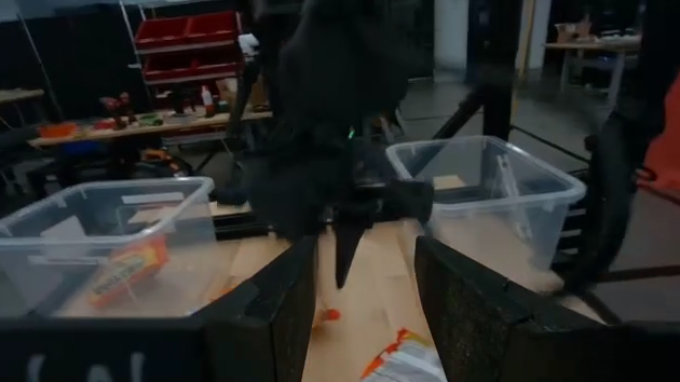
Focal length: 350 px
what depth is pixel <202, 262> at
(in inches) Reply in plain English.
Pixel <202, 262> is at a depth of 20 in.
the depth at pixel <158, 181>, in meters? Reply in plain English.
The camera sees pixel <158, 181> at a depth of 0.54 m.
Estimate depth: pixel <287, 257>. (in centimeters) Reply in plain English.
Relative to the camera, pixel <287, 257> sits at a depth of 9 cm.
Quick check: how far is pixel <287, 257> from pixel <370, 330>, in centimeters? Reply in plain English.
Measured point to point, pixel <287, 257> and pixel <370, 330> are 37 cm apart.
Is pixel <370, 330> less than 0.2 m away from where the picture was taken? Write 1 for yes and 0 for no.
0
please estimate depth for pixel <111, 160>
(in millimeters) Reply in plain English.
In this image, the depth of pixel <111, 160> is roughly 2593 mm.
